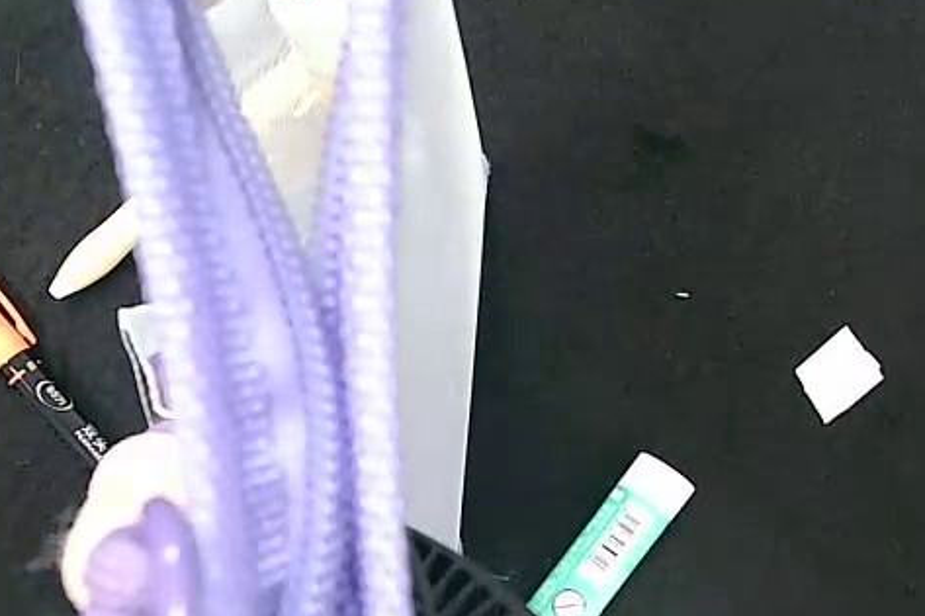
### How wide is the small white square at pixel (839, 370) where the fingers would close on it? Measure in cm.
About 2.4 cm.

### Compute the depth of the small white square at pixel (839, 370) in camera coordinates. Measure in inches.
About 11.2 in.

